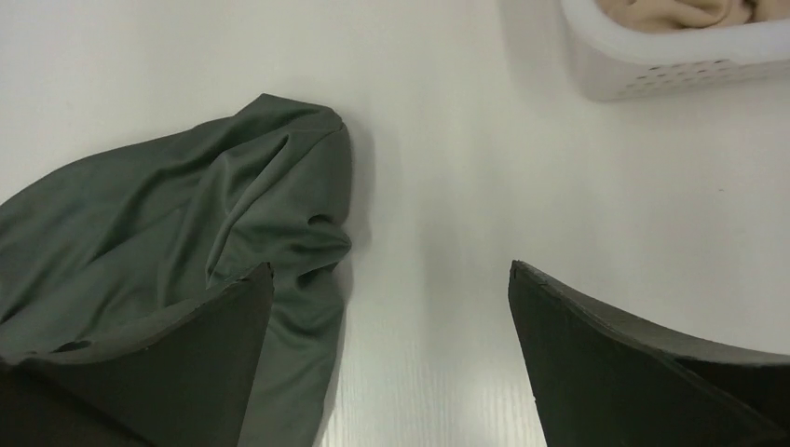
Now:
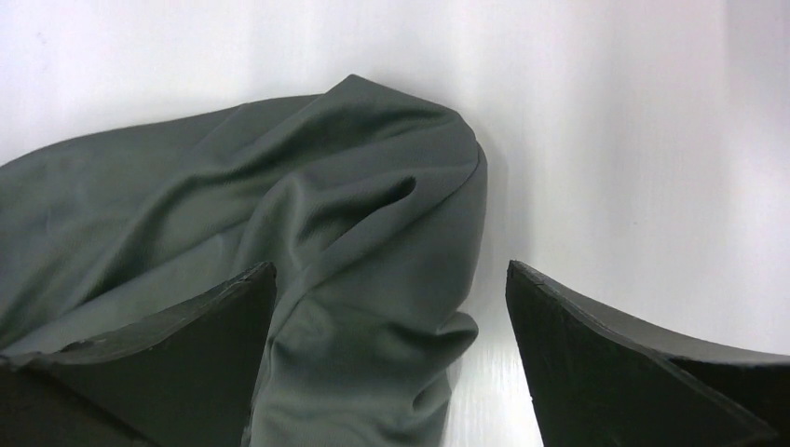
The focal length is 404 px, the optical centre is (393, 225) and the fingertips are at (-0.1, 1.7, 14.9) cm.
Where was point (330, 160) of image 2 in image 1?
[246, 143]
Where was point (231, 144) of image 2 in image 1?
[187, 146]
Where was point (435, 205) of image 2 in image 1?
[308, 150]
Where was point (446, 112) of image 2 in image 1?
[323, 108]
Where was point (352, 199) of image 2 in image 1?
[260, 160]
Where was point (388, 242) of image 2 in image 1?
[279, 179]
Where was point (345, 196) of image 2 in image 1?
[255, 158]
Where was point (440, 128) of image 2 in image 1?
[315, 115]
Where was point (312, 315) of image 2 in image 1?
[237, 246]
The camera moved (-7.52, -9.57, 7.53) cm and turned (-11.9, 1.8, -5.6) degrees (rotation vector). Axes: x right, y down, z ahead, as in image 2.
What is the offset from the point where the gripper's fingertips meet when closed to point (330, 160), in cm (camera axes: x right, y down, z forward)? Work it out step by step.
Same point in image 1: (246, 143)
Lens distortion: small
Without the rotation = (246, 143) rotated by (11.9, -1.8, 5.6) degrees = (234, 33)
Shift in y = 33 - 160 = -127 px
Pixels from centre = 33 - 225 = -192 px
Depth = (focal length × move down - pixels from centre × move ahead) / shift = (404 × (-9.57) - (-192) × 7.53) / (-127) = (-3866.28 - (-1445.76)) / (-127) = -2420.52 / (-127) = 19.1 cm
Right of the camera = (x - centre x) × depth / focal length = (330 - 393) × 19.1 / 404 = -3.0 cm
Down from the camera = (y - centre y) × depth / focal length = (160 - 225) × 19.1 / 404 = -3.1 cm
Offset = (right, down, depth) - fingertips = (-3.0, -3.1, 19.1) - (-0.1, 1.7, 14.9) = (-2.9, -4.8, 4.2) cm
Would closing now pinch that exact spot? no
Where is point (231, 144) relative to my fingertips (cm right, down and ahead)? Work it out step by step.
Same point in image 1: (187, 146)
Lens distortion: small
Without the rotation = (187, 146) rotated by (11.9, -1.8, 5.6) degrees = (169, 29)
Shift in y = 29 - 144 = -115 px
Pixels from centre = 29 - 225 = -196 px
Depth = (focal length × move down - pixels from centre × move ahead) / shift = (404 × (-9.57) - (-196) × 7.53) / (-115) = (-3866.28 - (-1475.88)) / (-115) = -2390.4 / (-115) = 20.8 cm
Right of the camera = (x - centre x) × depth / focal length = (231 - 393) × 20.8 / 404 = -8.3 cm
Down from the camera = (y - centre y) × depth / focal length = (144 - 225) × 20.8 / 404 = -4.2 cm
Offset = (right, down, depth) - fingertips = (-8.3, -4.2, 20.8) - (-0.1, 1.7, 14.9) = (-8.2, -5.9, 5.9) cm
Would closing now pinch that exact spot? no
